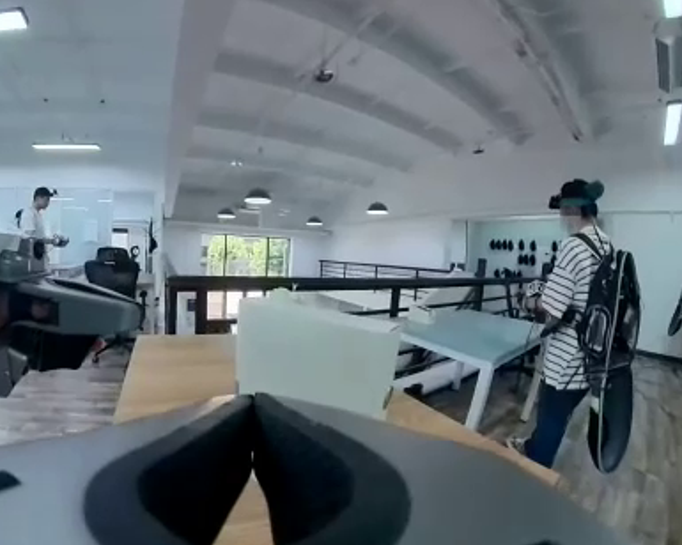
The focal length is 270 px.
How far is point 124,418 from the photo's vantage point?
1.407 ft

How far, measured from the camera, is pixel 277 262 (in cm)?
607.1

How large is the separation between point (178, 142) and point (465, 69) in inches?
150.49

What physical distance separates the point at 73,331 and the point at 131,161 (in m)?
6.04

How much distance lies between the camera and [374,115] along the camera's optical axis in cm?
438.8

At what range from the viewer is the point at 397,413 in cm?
70.4

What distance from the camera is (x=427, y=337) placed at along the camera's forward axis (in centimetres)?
157.1

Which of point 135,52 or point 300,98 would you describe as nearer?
point 135,52

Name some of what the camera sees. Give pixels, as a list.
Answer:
- striped shirt [562, 356]

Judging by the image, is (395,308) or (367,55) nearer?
(395,308)

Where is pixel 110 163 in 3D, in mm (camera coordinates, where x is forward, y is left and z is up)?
(3821, 4503, 2294)

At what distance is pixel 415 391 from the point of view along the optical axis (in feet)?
6.90

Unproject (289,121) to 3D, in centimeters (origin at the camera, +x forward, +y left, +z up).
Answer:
(466.7, 84.4, 291.2)

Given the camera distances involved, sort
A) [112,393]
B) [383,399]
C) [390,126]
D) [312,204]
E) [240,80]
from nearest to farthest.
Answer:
[383,399] → [112,393] → [240,80] → [390,126] → [312,204]

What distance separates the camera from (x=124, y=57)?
6.837ft

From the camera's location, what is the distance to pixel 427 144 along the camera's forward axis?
580.5cm

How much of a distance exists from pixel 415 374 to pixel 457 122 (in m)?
4.66

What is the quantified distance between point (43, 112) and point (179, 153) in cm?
385.3
